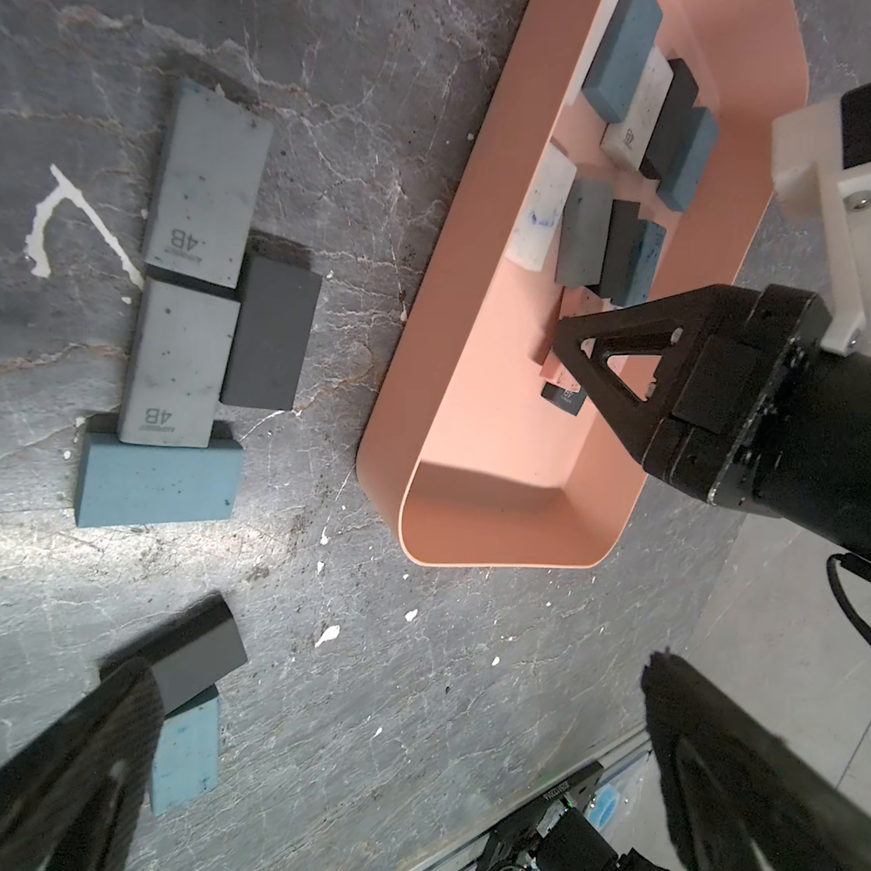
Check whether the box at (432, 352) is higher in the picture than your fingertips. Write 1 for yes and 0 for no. 1.
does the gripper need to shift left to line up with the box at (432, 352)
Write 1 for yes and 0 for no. 0
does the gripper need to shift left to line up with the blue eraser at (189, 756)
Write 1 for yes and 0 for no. 1
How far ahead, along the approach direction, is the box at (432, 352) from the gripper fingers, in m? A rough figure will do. ~0.10 m.
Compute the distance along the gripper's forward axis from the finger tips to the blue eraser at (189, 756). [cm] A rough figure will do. ~5 cm.
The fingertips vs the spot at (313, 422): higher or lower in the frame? Lower.
